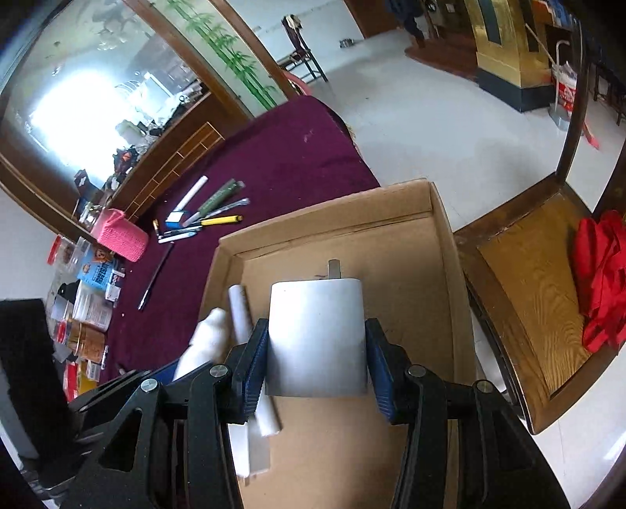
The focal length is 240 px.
If I put my fingers on the left side of the white plug adapter, from the camera's view, are they between the white plug adapter and the pink cup?
Yes.
If the pink cup were mistakenly moved to exactly where the white plug adapter is, would it shift to the right or left?
Right.
If someone denied that the white plug adapter is farther from the camera than the pink cup, would they be right or wrong?
Right.
Treated as a south-up map, would the pink cup lie to the south of the white plug adapter?
Yes.
